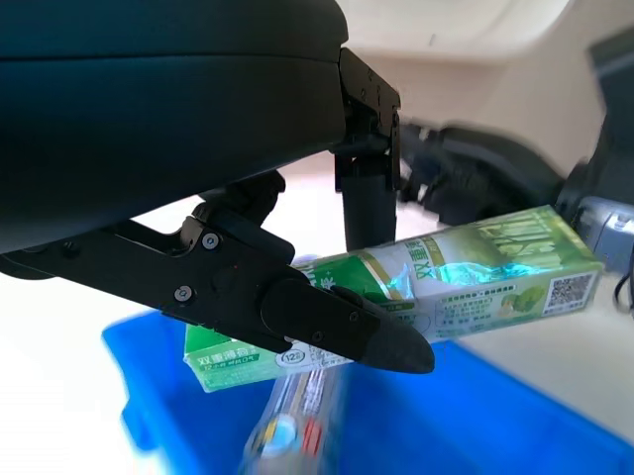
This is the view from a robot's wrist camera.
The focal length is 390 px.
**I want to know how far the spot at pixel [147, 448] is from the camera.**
20.7 centimeters.

